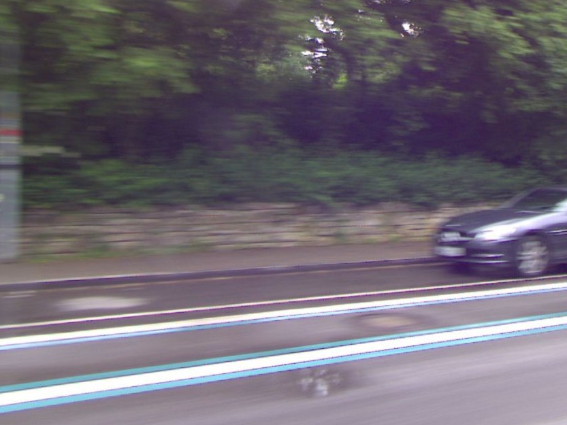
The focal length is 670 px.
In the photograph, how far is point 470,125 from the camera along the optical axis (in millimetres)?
15818

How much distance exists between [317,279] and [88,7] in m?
6.01

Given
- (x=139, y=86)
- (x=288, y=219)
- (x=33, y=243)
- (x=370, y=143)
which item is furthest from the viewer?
(x=370, y=143)

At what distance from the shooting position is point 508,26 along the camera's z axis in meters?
12.9

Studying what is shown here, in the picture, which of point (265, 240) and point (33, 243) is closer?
point (33, 243)

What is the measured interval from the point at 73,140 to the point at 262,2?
3.77 metres

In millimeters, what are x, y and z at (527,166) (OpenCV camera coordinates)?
(5442, -975, 14467)

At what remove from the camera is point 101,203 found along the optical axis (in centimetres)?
1109

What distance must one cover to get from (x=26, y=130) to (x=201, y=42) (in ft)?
10.0

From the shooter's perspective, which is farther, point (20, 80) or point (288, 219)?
point (288, 219)

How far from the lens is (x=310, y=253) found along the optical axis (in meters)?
10.6

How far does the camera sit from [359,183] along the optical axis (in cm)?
1288

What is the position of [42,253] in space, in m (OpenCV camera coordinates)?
(-3.47, 0.56, 10.29)

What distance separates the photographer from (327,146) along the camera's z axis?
13.8 meters

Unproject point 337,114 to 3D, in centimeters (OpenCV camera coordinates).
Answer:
(115, -200, 1406)

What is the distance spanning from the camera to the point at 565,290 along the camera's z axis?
7.93 m

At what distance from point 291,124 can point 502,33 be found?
537 cm

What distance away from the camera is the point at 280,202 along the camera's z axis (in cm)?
1237

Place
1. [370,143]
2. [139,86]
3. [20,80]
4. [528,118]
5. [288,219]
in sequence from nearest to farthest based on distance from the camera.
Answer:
1. [20,80]
2. [139,86]
3. [288,219]
4. [370,143]
5. [528,118]

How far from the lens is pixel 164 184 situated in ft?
38.0

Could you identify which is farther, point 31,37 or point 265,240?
point 265,240

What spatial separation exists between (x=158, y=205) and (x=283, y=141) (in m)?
3.15

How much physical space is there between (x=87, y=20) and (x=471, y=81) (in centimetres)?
792
